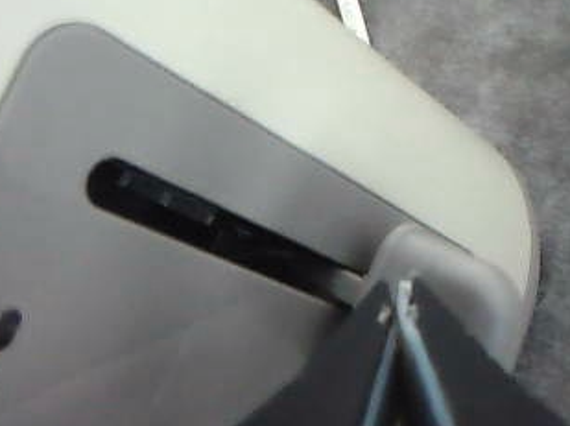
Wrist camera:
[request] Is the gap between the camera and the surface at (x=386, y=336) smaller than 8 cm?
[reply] no
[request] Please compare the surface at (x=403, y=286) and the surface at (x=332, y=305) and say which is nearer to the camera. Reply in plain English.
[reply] Going with the surface at (x=403, y=286).
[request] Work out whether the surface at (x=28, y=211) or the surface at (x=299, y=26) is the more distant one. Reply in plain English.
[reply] That's the surface at (x=299, y=26).
